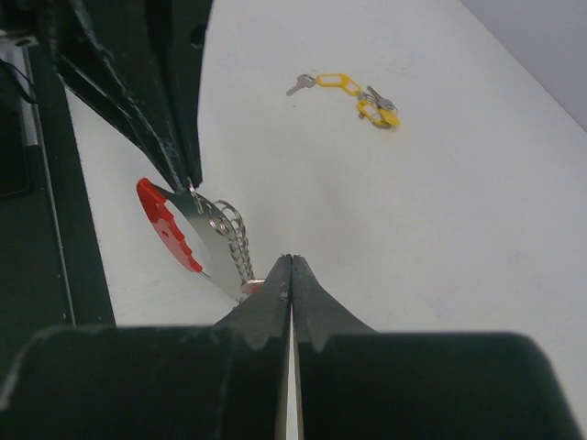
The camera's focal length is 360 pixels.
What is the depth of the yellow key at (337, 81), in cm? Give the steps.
Physical span ≈ 6.7 cm
Endpoints: (317, 75), (361, 89)
Apparent span = √((361 - 317)² + (89 - 75)²) = 46 px
Depth = focal length · physical span / apparent span = 360 · 6.7 / 46 = 52.4 cm
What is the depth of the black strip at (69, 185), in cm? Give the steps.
Physical span ≈ 3.1 cm
Endpoints: (53, 189), (83, 183)
Apparent span = √((83 - 53)² + (189 - 183)²) = 31 px
Depth = focal length · physical span / apparent span = 360 · 3.1 / 31 = 36.0 cm
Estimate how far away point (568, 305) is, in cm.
40.0
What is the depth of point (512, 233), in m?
0.436
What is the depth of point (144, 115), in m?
0.147
